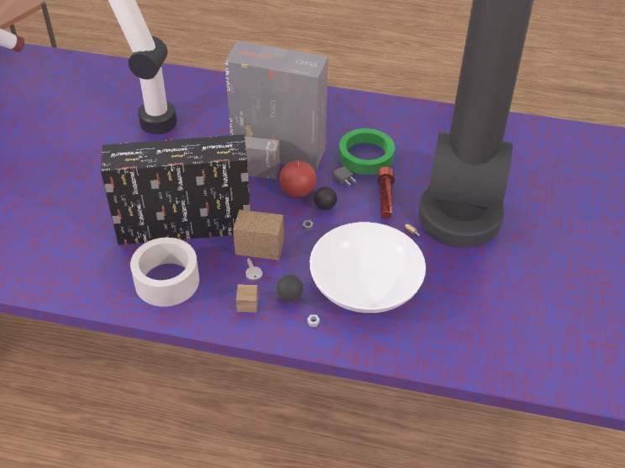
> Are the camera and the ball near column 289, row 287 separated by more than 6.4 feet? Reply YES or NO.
NO
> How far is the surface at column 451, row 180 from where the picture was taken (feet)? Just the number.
4.2
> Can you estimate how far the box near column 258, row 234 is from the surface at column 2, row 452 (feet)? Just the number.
3.2
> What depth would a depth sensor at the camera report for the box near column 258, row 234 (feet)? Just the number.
4.2
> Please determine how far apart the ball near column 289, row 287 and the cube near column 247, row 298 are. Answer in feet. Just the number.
0.2
